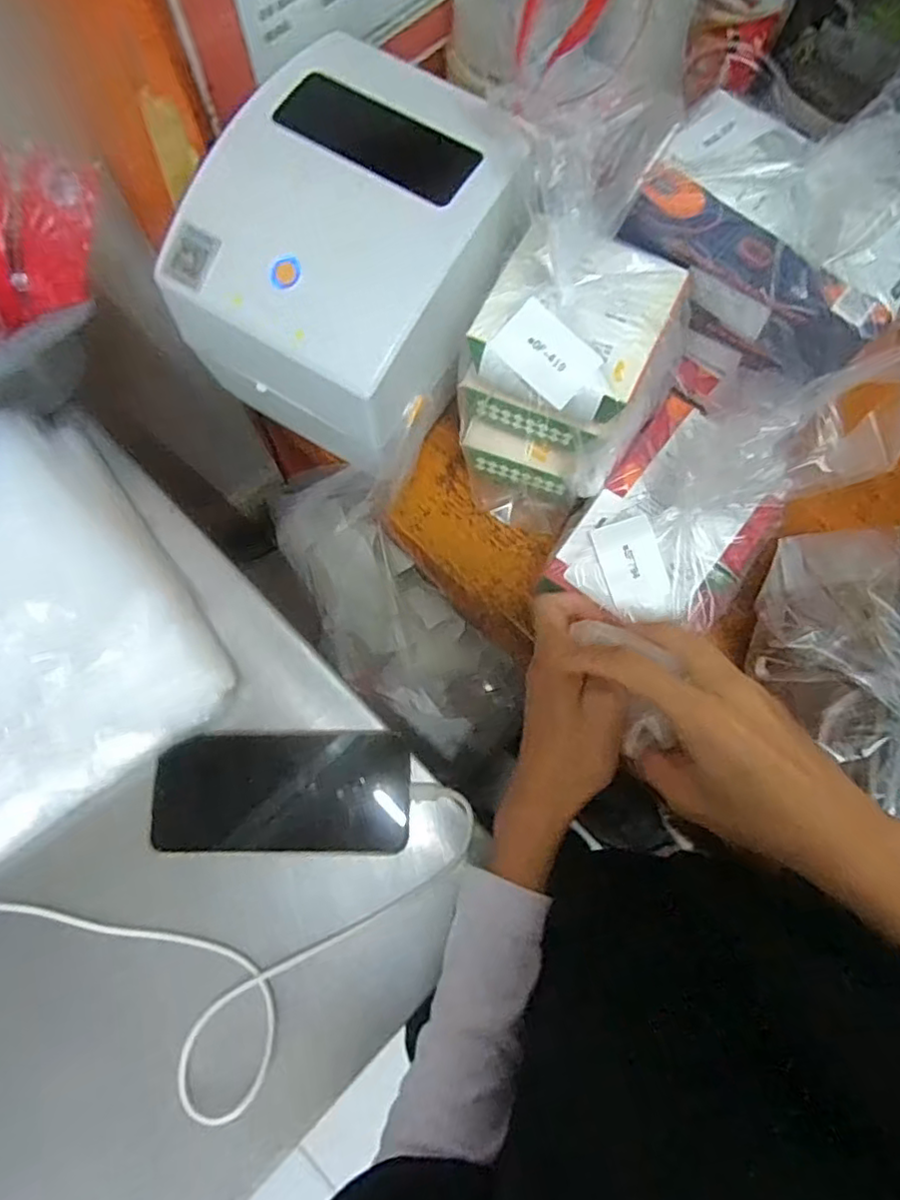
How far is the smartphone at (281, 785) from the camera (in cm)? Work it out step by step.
Edges: (153, 791), (411, 793)
True span across the view ≈ 17.5 cm
Apparent span = √((411 − 153)² + (793 − 791)²) = 258 px
Focal length ≈ 640 px
Distance = focal length × true span / apparent span = 640 × 17.5 / 258 = 43.4 cm
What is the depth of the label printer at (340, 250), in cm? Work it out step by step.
Edges: (426, 72), (256, 412)
True span across the view ≈ 26.2 cm
Apparent span = √((426 − 256)² + (412 − 72)²) = 380 px
Distance = focal length × true span / apparent span = 640 × 26.2 / 380 = 44.1 cm
